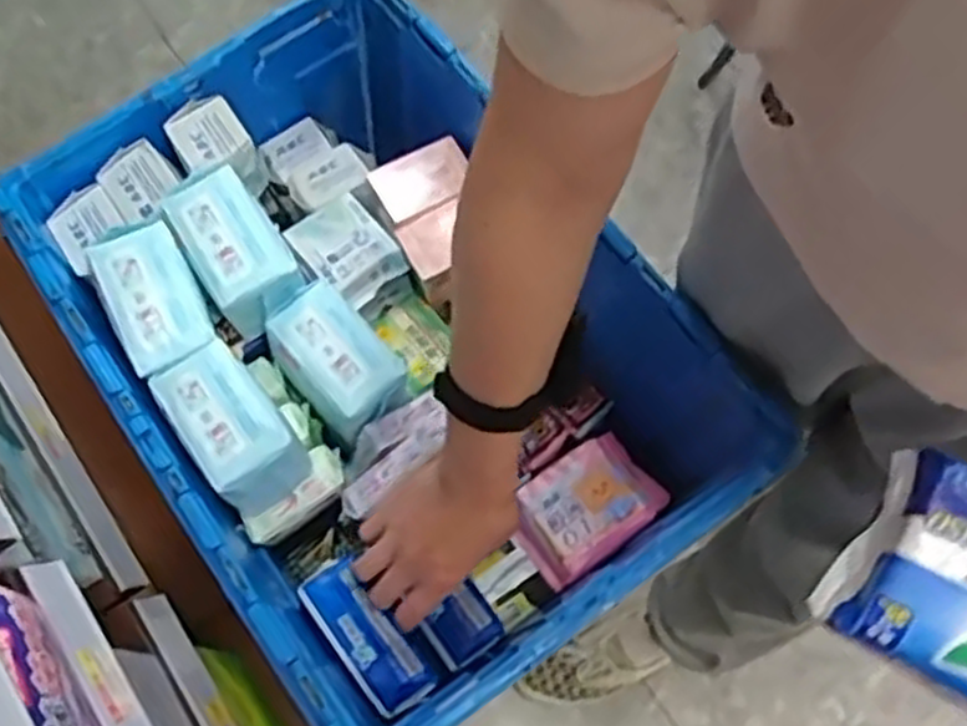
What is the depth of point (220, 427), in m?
0.72
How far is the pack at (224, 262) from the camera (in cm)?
80.0
